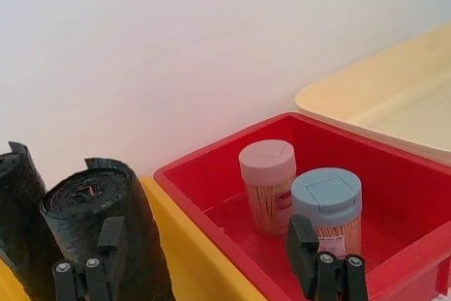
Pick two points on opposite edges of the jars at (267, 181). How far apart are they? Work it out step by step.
Actual span ~ 9.0 cm
Opposite edges: (267, 139), (267, 234)
Span in pixels = 234 - 139 = 95 px
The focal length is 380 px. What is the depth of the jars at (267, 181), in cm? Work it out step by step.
Depth = focal length * actual span / span in pixels = 380 * 9.0 / 95 = 36.0 cm
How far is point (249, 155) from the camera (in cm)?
34.6
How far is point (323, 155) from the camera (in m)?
0.396
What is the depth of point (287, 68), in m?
0.510
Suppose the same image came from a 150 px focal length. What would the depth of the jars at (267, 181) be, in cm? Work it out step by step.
Depth = focal length * actual span / span in pixels = 150 * 9.0 / 95 = 14.2 cm
